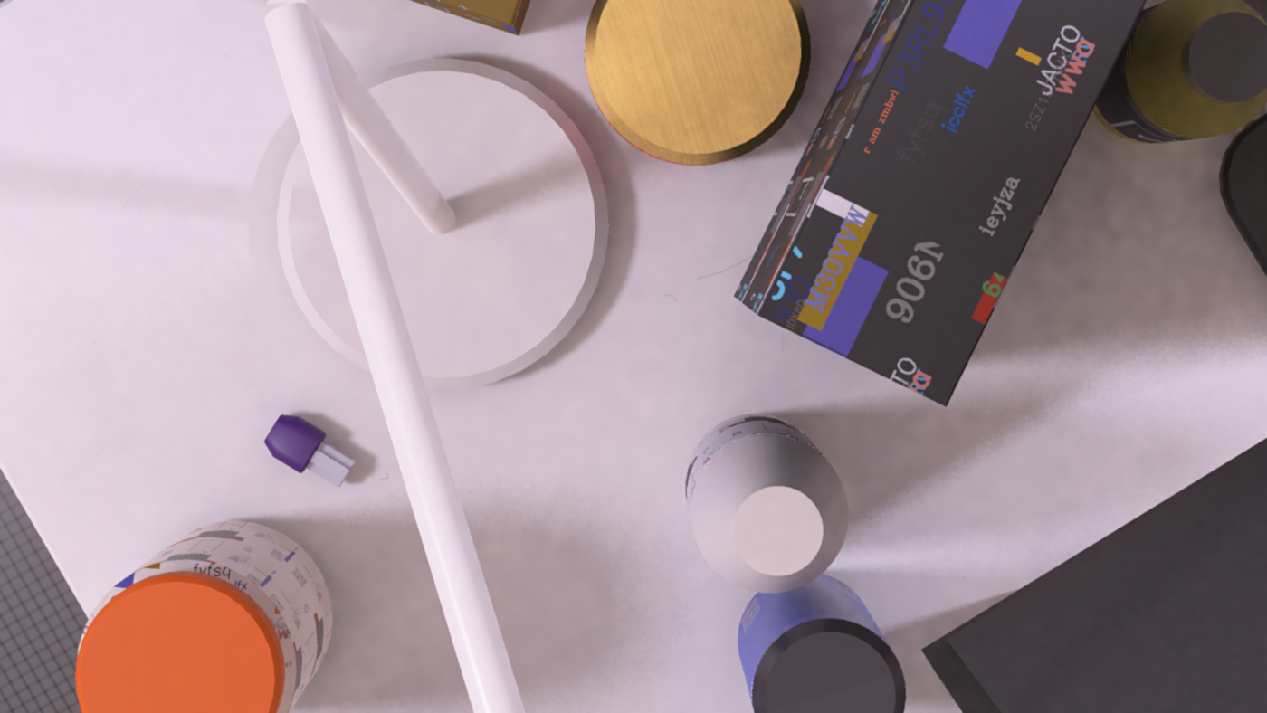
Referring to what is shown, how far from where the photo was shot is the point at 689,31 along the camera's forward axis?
41.84 inches

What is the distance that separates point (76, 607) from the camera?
2.033m

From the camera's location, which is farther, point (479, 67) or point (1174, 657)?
point (479, 67)

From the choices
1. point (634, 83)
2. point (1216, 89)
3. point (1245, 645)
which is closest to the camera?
point (1245, 645)

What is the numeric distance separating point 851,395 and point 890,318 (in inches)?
8.17

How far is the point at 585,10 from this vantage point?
1.097 metres

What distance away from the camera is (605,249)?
3.572 feet

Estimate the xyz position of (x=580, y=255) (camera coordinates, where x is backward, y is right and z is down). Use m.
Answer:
(-1.084, -0.020, -0.038)

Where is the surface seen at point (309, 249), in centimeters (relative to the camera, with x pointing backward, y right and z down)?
(-108.3, -12.3, -4.1)

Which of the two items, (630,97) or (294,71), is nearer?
(294,71)

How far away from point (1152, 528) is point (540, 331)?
0.266m

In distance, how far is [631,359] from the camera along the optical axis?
110.4 cm

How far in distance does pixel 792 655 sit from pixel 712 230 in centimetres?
19.8

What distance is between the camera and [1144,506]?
1.108 metres

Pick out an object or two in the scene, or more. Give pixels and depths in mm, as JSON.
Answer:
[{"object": "bottle", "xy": [1187, 72], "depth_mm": 953}, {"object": "plug", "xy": [307, 449], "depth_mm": 1091}]

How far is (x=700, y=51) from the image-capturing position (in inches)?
41.86

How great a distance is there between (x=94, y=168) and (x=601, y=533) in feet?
0.792

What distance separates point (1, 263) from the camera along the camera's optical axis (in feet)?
3.613
